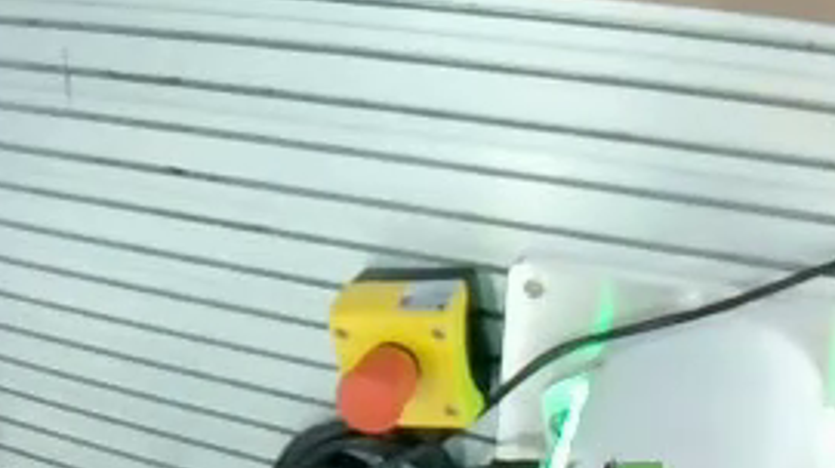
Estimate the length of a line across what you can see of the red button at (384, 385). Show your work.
Actual size ~ 4.8 cm
Edge pixels: (349, 421), (412, 358)
Size in the image = sqrt((412 - 349)**2 + (421 - 358)**2) = 89 px
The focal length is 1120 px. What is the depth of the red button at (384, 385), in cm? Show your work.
Depth = focal length * actual size / size in the image = 1120 * 4.8 / 89 = 60.4 cm
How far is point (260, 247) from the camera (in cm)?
68.9
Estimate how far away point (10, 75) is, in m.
0.722
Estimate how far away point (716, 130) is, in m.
0.538
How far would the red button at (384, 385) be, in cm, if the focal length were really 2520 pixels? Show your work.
Depth = focal length * actual size / size in the image = 2520 * 4.8 / 89 = 135.9 cm
